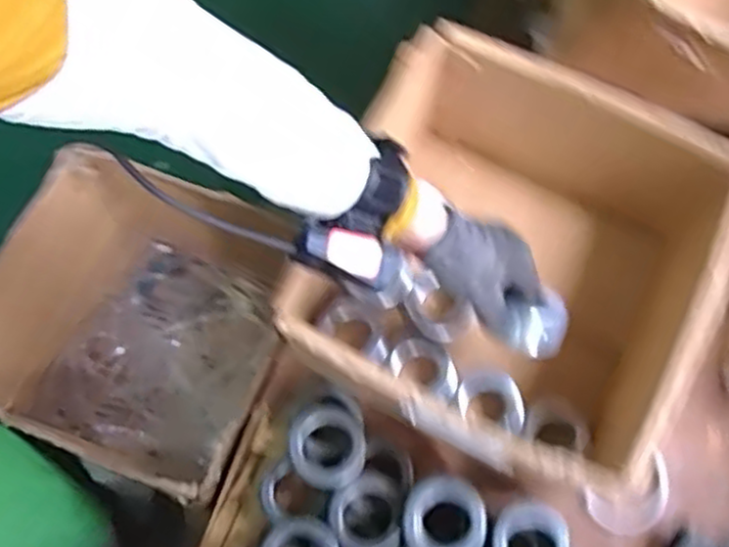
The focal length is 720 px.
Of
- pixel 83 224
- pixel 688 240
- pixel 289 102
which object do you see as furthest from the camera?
pixel 83 224

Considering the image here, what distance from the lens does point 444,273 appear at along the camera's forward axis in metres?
0.528

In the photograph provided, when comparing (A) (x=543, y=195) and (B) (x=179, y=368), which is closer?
(A) (x=543, y=195)

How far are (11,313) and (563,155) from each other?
0.625m

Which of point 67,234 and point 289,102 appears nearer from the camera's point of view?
point 289,102

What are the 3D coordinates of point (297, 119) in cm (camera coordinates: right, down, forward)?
(-4.1, -9.6, 45.7)

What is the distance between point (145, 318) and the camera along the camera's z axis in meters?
0.989

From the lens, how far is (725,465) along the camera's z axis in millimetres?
730

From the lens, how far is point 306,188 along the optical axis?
18.56 inches

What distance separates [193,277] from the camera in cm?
106.6

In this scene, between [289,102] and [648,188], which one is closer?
[289,102]

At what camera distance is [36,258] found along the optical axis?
82.9 cm

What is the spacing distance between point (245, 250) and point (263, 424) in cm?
33.2

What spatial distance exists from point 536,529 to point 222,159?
41.4cm

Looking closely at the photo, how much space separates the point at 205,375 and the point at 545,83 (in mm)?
596

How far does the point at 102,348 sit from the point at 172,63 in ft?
2.228

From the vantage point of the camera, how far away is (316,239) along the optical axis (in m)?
0.468

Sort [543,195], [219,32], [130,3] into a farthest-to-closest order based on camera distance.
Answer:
[543,195], [219,32], [130,3]

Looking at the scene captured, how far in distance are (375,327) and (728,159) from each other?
0.353 metres

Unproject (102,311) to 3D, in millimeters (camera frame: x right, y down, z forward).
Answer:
(-345, 51, 972)

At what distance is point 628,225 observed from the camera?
2.441 feet

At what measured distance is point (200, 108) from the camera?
421 mm

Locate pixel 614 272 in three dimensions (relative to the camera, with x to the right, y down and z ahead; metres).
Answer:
(0.264, -0.001, 0.755)
